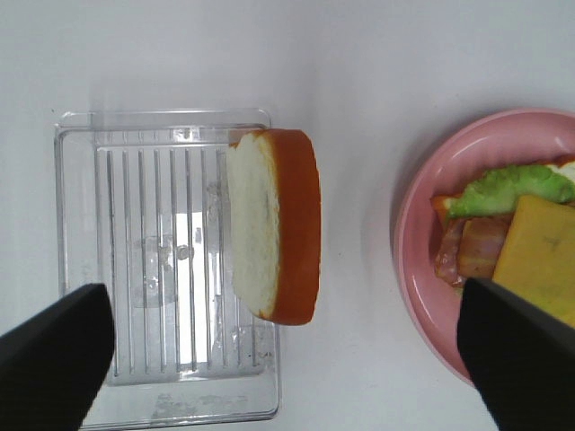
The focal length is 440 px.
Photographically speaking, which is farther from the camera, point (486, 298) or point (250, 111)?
point (250, 111)

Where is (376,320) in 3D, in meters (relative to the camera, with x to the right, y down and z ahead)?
(0.069, 0.094, 0.337)

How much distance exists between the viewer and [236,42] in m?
0.33

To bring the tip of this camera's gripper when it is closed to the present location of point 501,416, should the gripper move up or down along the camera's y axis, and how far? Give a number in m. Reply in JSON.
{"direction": "down", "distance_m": 0.019}

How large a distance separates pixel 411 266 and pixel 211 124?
17.6cm

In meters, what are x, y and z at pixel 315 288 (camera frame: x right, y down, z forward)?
(0.014, 0.042, 0.201)

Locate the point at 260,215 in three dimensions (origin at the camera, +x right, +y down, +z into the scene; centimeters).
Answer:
(-1.2, 0.9, 21.8)

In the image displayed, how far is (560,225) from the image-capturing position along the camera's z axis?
1.017 ft

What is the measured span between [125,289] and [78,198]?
7.3cm

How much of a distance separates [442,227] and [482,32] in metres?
0.15

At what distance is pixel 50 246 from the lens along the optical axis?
31.8cm

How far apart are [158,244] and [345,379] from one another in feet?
0.56

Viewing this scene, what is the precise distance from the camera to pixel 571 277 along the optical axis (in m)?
0.31

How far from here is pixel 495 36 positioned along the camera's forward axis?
0.35m

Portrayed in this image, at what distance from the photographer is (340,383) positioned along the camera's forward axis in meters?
0.33

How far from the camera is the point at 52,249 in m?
0.32

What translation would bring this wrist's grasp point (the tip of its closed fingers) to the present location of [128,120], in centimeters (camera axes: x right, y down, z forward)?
(-9.8, -7.9, 15.7)

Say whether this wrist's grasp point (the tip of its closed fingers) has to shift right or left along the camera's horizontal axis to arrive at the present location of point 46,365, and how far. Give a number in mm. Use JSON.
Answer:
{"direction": "left", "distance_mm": 48}

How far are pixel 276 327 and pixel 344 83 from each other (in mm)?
190

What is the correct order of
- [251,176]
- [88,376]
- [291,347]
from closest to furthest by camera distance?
[88,376] < [251,176] < [291,347]

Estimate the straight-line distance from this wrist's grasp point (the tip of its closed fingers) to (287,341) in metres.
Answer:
0.22

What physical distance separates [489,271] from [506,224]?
3.5 cm

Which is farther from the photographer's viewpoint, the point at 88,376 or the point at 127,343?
the point at 127,343

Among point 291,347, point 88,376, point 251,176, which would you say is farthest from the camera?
point 291,347

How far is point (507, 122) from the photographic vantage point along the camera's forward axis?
1.061 ft

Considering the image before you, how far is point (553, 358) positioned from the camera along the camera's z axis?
0.275 ft
